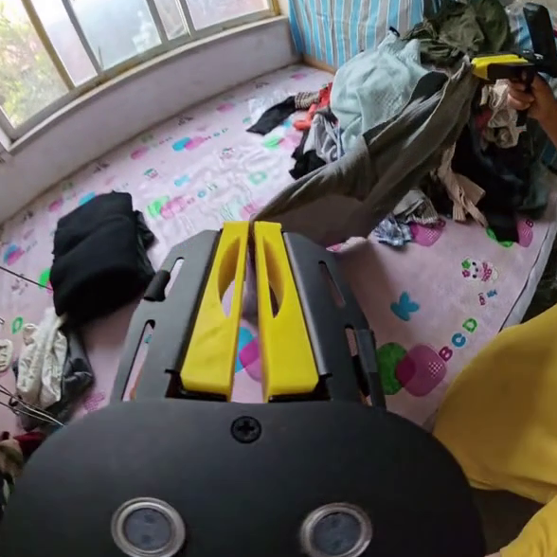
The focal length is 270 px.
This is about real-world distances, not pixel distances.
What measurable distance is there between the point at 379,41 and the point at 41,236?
2.831 metres

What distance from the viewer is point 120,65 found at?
1.508 m

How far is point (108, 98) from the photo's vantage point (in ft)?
4.998

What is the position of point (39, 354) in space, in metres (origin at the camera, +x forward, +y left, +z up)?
(0.791, 0.941, -0.365)

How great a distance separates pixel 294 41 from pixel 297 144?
5.241ft

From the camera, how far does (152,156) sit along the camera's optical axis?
1.686m

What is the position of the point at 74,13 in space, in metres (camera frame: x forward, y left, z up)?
(0.939, 1.531, 1.988)

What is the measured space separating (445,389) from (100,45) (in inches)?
121.13

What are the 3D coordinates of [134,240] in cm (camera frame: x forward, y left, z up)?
(108.2, 65.2, 15.8)

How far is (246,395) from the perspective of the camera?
89.5cm

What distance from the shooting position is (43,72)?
114.4cm

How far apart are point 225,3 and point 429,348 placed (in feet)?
9.912

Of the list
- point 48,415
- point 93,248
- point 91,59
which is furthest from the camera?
point 91,59

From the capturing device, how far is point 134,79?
1.533 meters

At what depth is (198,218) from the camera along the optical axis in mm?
1335

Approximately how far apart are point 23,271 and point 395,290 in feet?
7.085

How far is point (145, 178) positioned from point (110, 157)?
2.113 ft

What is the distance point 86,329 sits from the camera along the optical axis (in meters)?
1.043

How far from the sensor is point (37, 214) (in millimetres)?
1558

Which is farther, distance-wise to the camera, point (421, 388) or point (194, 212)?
point (194, 212)

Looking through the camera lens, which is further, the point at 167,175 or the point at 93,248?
the point at 167,175

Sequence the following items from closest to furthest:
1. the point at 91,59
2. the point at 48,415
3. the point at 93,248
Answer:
the point at 48,415
the point at 93,248
the point at 91,59

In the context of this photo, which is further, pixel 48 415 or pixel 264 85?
pixel 264 85
